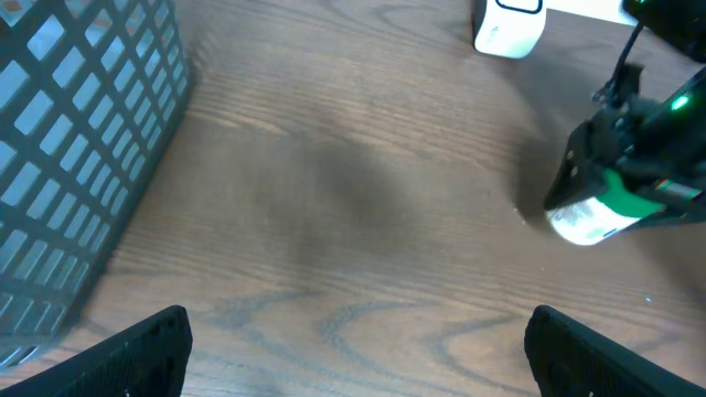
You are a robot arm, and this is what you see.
Tool tip moves 11 in along its heading. Still short of the green lid near x=626, y=203 afterwards?
no

Could you work out how far sideways the hand has to go to line up with the green lid near x=626, y=203? A rough figure will do.
right by 9 in

